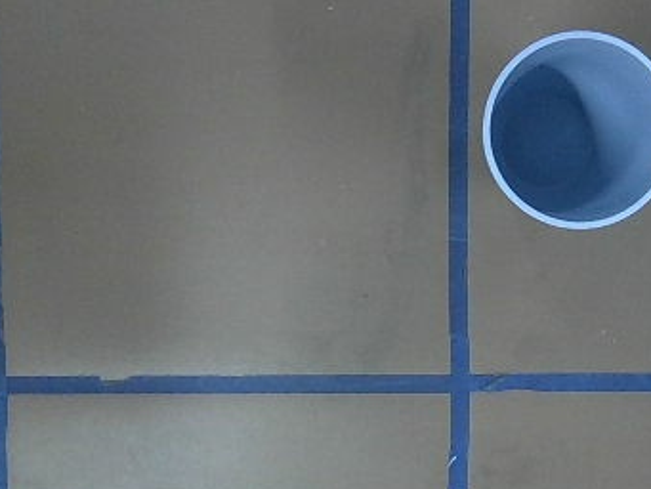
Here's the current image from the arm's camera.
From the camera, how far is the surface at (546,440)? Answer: 46.0 centimeters
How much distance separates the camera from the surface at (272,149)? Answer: 46.6 centimeters
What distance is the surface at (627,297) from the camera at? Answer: 45.0 centimeters
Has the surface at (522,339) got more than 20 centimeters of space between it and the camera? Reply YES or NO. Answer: YES
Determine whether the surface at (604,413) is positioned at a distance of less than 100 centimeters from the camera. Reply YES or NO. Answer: YES
